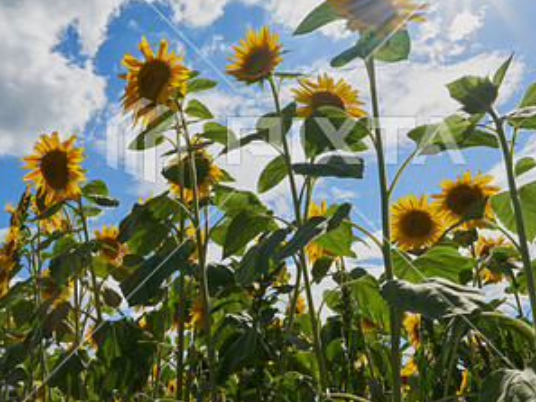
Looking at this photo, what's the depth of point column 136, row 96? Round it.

252 cm

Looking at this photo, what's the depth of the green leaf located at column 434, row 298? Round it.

138 cm

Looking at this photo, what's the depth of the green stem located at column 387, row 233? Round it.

173 cm

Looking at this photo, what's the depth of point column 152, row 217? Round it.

232 cm

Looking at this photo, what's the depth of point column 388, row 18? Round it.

204 cm

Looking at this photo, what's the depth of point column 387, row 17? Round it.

204 cm

